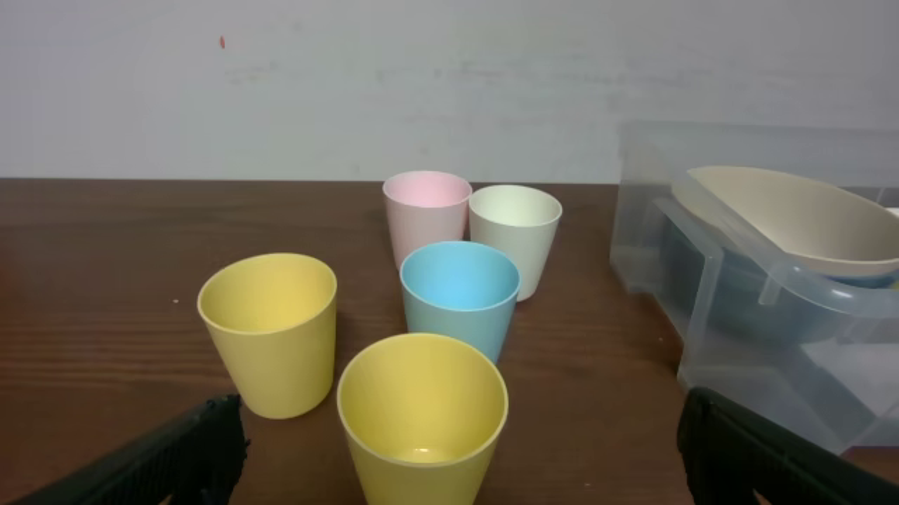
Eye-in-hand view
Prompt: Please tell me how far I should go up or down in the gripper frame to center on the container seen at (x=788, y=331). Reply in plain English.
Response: The up/down offset of the container seen at (x=788, y=331) from the tool axis, in gripper coordinates, is 6.8 cm down.

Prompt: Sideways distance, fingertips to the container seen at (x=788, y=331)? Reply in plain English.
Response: The left/right gap between the gripper fingers and the container seen at (x=788, y=331) measures 17.5 cm to the right.

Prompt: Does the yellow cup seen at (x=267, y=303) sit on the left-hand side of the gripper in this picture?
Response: Yes

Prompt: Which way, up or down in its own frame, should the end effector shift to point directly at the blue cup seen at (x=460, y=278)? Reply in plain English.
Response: To aim directly at the blue cup seen at (x=460, y=278), the end effector must shift, in its own frame, down.

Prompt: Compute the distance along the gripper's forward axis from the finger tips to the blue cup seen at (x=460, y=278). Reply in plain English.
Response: The approach depth from the fingertips to the blue cup seen at (x=460, y=278) is about 21.1 cm.

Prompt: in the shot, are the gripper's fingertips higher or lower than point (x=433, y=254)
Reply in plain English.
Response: The gripper's fingertips are lower in the shot.

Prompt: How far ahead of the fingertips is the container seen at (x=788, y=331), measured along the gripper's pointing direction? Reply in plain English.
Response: The forward offset of the container seen at (x=788, y=331) from the gripper's fingertips along the gripper's axis is 12.4 cm.

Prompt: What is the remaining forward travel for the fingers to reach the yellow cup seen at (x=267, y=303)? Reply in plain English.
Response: In the gripper's forward direction, the gap from the tips to the yellow cup seen at (x=267, y=303) measures 17.8 cm.

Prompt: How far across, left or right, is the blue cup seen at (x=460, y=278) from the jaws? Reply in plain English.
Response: The side-to-side move that centers the gripper on the blue cup seen at (x=460, y=278) is 0.5 cm to the right.

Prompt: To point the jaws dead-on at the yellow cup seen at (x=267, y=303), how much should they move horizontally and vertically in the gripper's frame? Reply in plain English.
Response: The sideways and vertical offset from the gripper's axis to the yellow cup seen at (x=267, y=303) is 11.9 cm to the left and 8.6 cm down.

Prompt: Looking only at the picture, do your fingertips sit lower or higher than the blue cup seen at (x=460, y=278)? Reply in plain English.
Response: The fingertips are lower in the picture.

